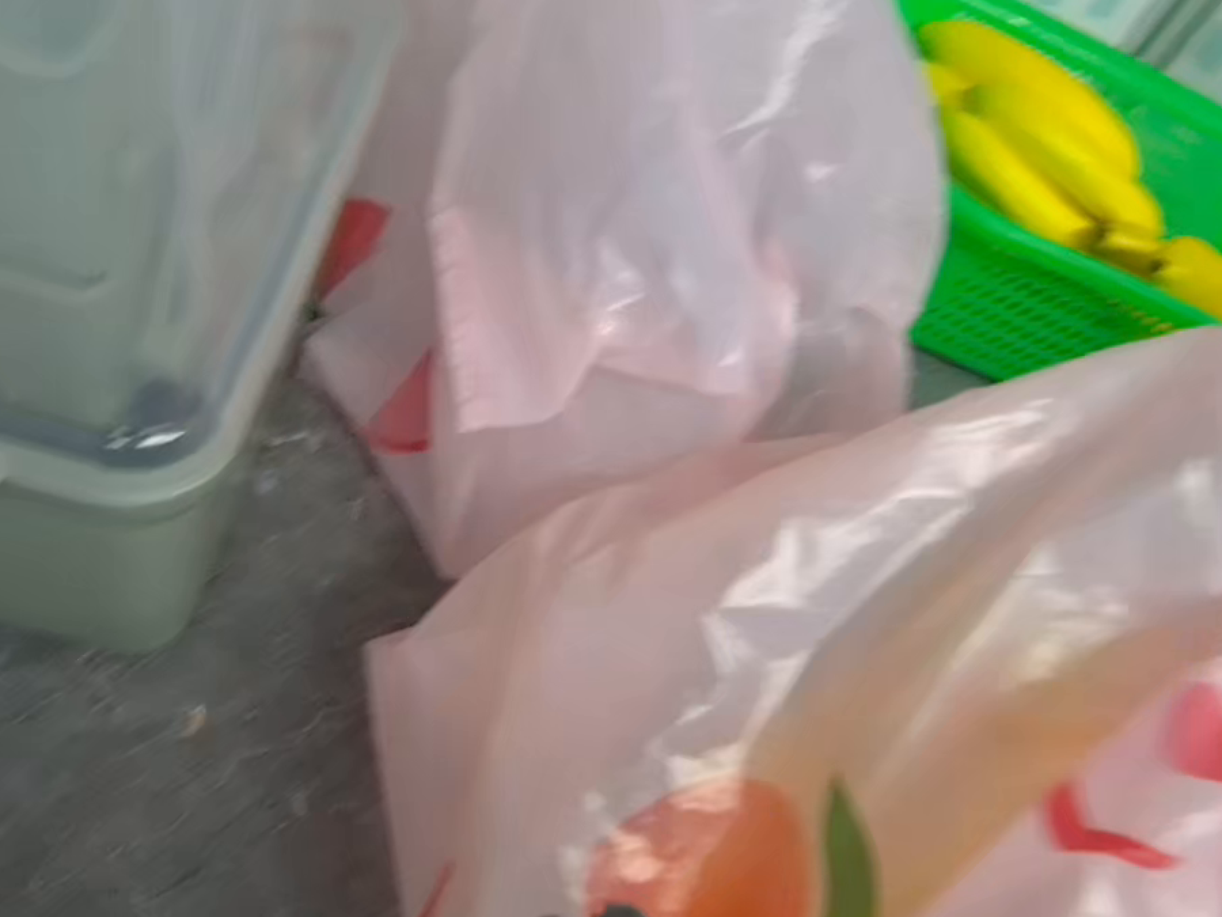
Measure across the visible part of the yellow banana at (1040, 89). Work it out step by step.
Real span ~ 13.9 cm
Edge pixels: (934, 24), (1138, 149)
Span in pixels = sqrt((1138 - 934)**2 + (149 - 24)**2) = 239 px
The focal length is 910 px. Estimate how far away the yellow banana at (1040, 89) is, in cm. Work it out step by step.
Distance = focal length * real span / span in pixels = 910 * 13.9 / 239 = 52.9 cm
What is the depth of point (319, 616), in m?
0.31
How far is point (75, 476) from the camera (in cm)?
18.1
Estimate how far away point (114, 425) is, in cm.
18.2
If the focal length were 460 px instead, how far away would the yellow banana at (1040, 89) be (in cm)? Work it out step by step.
Distance = focal length * real span / span in pixels = 460 * 13.9 / 239 = 26.8 cm
